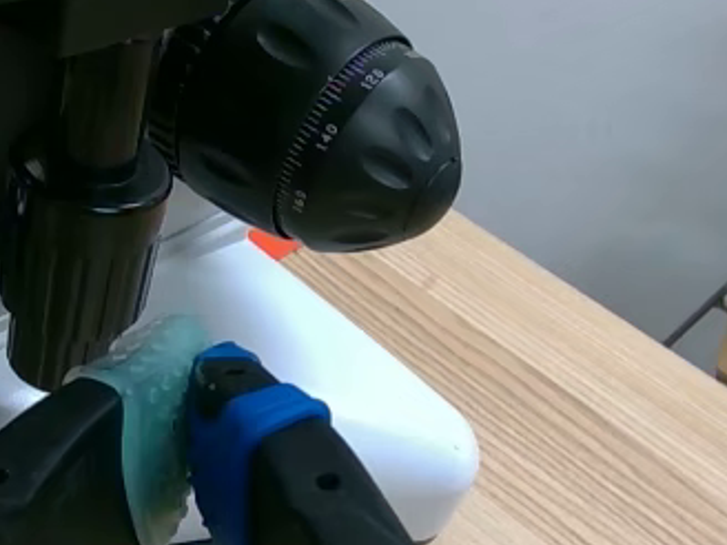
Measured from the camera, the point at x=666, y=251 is 131 cm away.
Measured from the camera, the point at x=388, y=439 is 24 cm away.
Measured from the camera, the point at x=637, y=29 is 118 cm away.
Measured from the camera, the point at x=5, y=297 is 15 cm away.
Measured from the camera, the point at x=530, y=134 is 130 cm away.
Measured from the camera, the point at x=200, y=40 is 18 cm away.
